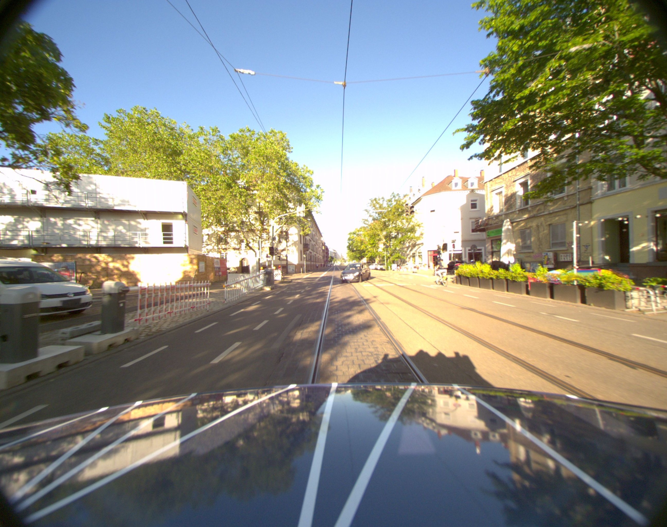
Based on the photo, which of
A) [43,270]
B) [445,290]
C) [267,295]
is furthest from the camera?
[267,295]

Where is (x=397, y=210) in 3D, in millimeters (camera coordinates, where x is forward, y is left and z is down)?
(38679, -10421, -9102)

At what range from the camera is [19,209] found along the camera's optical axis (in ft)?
53.5

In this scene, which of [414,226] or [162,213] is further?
[414,226]

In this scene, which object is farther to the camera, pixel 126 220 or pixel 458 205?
pixel 458 205

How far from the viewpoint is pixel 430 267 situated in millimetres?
38157

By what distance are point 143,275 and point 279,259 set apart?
942 inches

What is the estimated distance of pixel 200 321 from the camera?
7.87 m

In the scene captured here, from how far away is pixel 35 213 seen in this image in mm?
16905

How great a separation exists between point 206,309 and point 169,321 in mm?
1213

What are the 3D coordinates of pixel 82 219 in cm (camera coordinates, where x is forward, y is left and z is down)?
(1774, 1910, -355)

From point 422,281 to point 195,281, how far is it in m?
18.5

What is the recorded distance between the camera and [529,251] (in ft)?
57.5

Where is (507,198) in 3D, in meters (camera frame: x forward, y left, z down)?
(19.73, -14.54, -5.67)

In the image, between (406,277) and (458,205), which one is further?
(458,205)

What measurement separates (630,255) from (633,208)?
2.32 m

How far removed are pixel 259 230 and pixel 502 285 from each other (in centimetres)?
3270

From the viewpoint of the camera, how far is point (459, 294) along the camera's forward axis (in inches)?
440

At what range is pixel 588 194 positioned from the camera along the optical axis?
43.8ft

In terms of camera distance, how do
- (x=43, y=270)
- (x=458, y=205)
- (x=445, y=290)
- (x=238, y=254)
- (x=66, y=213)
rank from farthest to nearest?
(x=238, y=254) > (x=458, y=205) > (x=66, y=213) > (x=445, y=290) > (x=43, y=270)

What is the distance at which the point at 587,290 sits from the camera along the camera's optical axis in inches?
305

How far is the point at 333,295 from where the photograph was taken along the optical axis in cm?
1239

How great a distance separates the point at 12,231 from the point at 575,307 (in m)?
32.1
